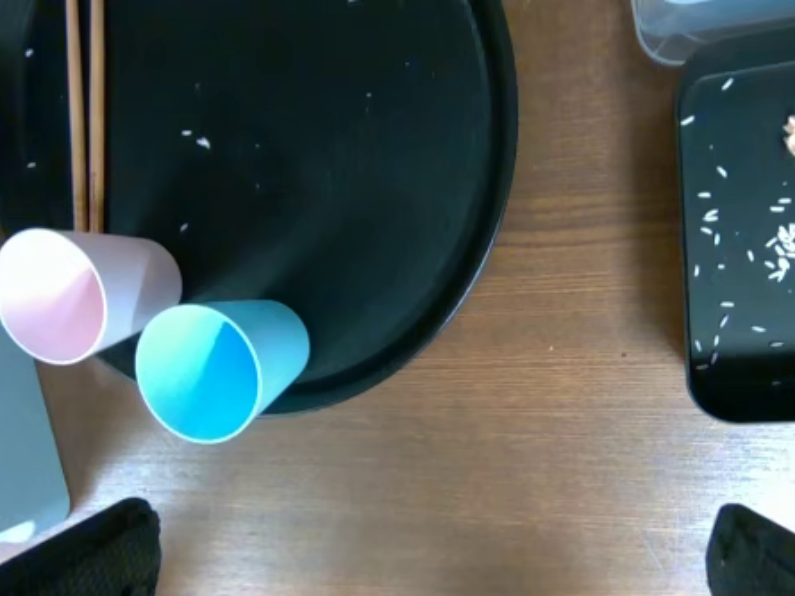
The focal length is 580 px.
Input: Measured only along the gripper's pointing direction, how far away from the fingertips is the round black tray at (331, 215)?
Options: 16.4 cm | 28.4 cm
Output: 28.4 cm
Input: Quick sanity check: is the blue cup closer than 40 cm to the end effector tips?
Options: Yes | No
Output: Yes
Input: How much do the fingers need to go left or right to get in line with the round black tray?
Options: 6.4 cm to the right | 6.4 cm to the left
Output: 6.4 cm to the left
